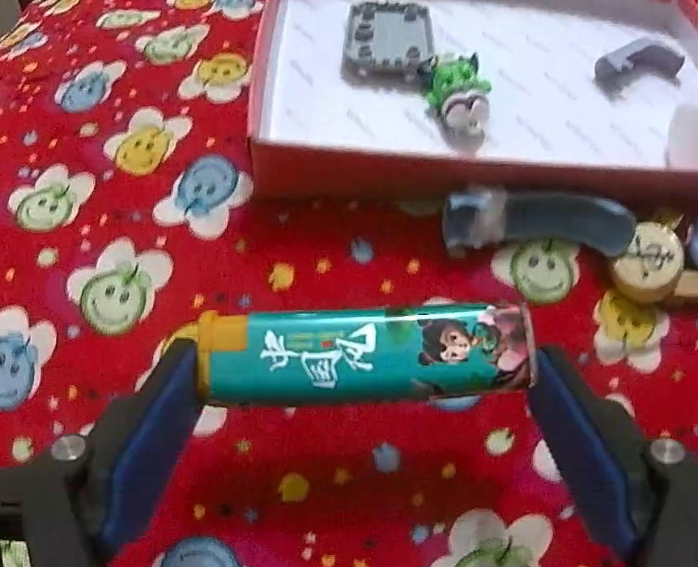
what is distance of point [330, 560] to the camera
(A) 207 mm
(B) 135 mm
(B) 135 mm

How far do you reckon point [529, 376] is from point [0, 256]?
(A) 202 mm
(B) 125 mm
(A) 202 mm

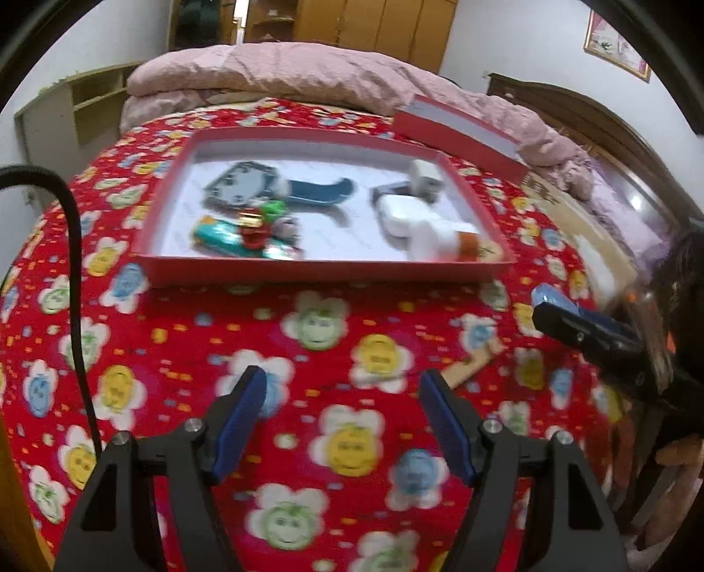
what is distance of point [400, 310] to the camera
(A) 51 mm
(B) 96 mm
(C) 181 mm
(C) 181 mm

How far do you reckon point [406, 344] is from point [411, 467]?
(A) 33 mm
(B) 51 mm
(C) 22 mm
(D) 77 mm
(D) 77 mm

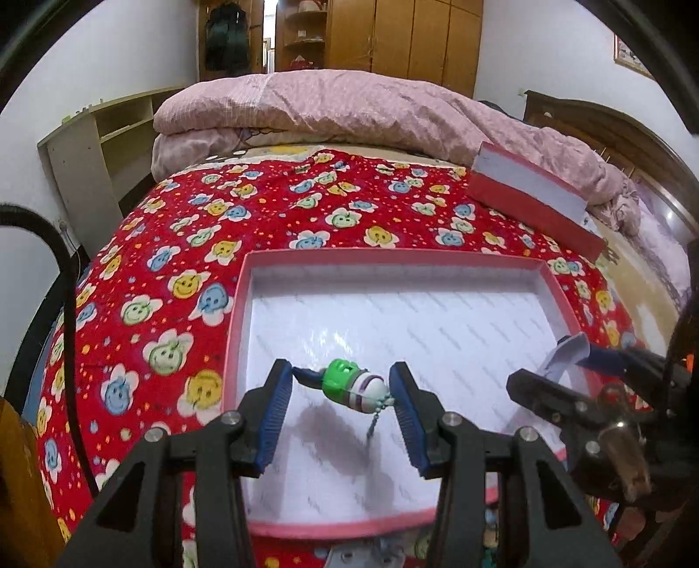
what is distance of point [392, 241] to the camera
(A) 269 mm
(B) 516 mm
(A) 269 mm

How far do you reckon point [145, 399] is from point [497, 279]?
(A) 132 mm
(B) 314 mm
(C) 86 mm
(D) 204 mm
(B) 314 mm

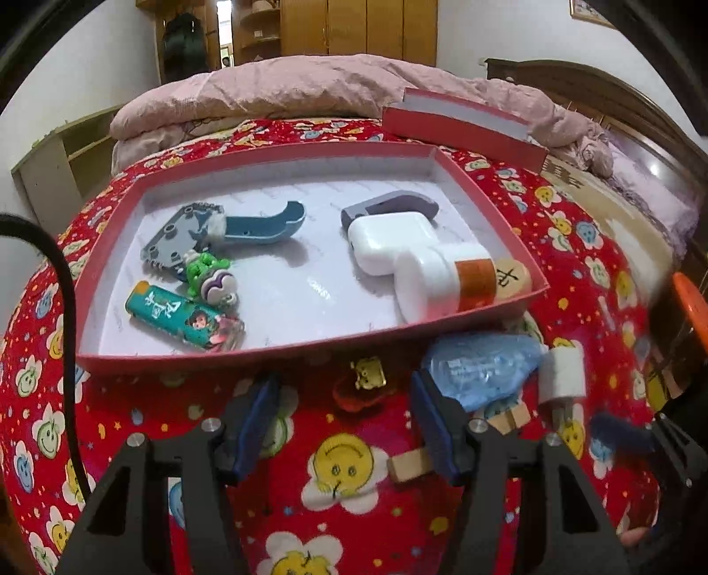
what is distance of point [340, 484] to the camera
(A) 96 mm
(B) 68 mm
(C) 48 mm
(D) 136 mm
(A) 96 mm

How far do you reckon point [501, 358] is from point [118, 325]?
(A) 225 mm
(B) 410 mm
(A) 225 mm

